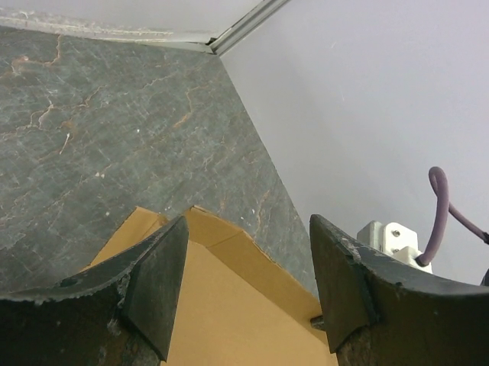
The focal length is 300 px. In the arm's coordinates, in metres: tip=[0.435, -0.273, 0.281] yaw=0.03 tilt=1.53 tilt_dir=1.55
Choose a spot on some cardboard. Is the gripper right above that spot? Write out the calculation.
Cardboard: at (245, 313)
Spot straight below the gripper: (45, 308)
Error right in the image ≈ 0.182 m
Error up in the image ≈ 0.010 m
Image right, in the arm's axes = (cos(yaw), sin(yaw)) = (cos(0.03), sin(0.03)) = (1.000, 0.030)
Image up, in the arm's axes = (-sin(yaw), cos(yaw)) = (-0.030, 1.000)
Move = error right * image right + error up * image up = 0.182 * (1.000, 0.030) + 0.010 * (-0.030, 1.000) = (0.182, 0.015) m
Goal = tip + move = (0.435, -0.273) + (0.182, 0.015) = (0.617, -0.258) m
Distance to move = sqrt(0.182^2 + 0.015^2) = 0.183 m
Lined up (within 0.02 m)? 0.183 >= 0.02, so no
